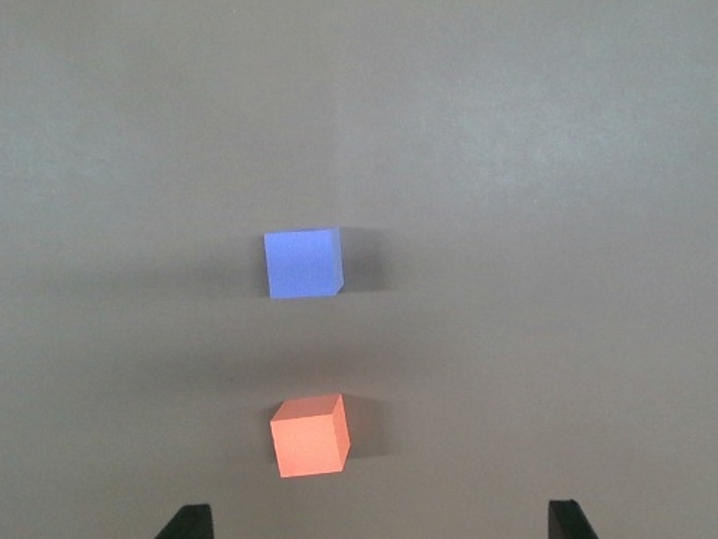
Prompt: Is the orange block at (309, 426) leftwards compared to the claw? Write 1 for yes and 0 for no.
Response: 1

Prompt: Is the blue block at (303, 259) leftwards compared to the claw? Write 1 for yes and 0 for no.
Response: 1

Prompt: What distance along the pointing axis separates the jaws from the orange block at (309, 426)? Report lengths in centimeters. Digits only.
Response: 37.6

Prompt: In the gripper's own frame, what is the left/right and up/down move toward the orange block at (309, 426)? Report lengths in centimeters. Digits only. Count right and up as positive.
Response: -9.2, -10.2

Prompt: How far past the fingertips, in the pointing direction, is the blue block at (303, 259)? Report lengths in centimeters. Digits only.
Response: 35.9

